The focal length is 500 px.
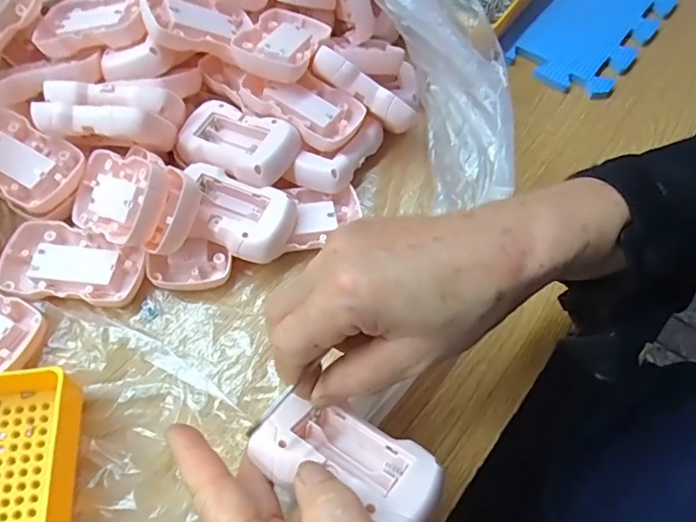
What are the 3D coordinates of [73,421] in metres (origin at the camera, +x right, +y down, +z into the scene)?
(-0.156, 0.091, 0.283)

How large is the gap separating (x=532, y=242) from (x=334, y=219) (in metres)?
0.176

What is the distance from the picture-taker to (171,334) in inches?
12.72

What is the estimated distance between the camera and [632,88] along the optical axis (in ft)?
1.564

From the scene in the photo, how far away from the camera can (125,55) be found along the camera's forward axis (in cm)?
37.3

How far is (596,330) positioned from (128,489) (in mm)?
256

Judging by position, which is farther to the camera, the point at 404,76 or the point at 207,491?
the point at 404,76

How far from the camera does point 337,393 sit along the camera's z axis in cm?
22.6

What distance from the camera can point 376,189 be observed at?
0.396 metres

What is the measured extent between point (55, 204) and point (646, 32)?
1.863ft

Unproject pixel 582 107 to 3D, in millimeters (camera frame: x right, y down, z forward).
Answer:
(213, -138, 463)

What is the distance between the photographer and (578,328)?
0.898 ft

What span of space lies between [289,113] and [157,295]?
160 mm

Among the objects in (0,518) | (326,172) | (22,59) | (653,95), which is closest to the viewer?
(0,518)

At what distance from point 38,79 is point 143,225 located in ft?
0.514

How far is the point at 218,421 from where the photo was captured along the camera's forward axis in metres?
0.292

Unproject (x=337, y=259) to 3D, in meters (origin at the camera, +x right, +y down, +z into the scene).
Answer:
(-0.004, 0.000, 0.208)

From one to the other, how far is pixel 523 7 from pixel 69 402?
511 millimetres

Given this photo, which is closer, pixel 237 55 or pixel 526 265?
pixel 526 265

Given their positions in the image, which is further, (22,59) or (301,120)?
(22,59)

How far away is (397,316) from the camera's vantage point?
0.650 feet

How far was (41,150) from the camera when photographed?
0.369m

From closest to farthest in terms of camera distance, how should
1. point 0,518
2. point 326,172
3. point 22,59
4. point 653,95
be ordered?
point 0,518 → point 326,172 → point 22,59 → point 653,95
